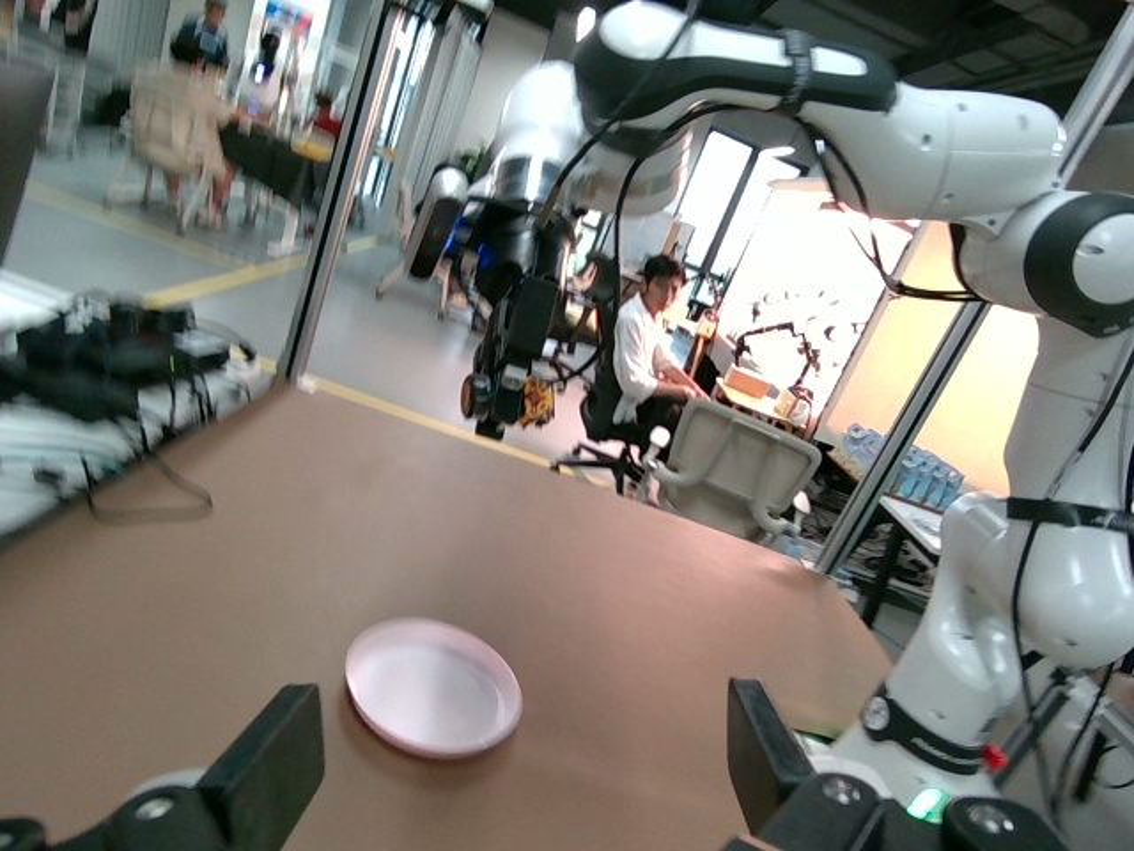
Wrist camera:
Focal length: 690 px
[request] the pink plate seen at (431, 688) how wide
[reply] The breadth of the pink plate seen at (431, 688) is about 7in.
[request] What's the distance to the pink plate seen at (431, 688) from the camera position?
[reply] The estimated depth of the pink plate seen at (431, 688) from the camera is 28in.
